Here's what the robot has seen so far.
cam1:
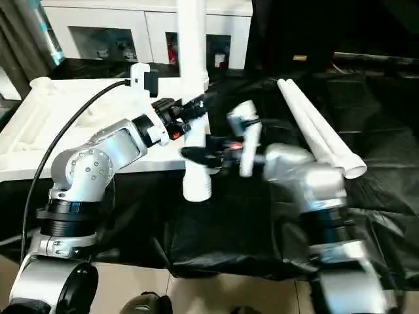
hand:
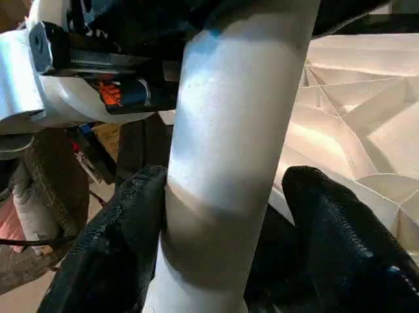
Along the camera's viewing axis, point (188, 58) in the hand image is 0.08 m out.
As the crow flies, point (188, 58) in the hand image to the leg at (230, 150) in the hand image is 0.03 m.
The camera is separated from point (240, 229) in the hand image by 0.09 m.
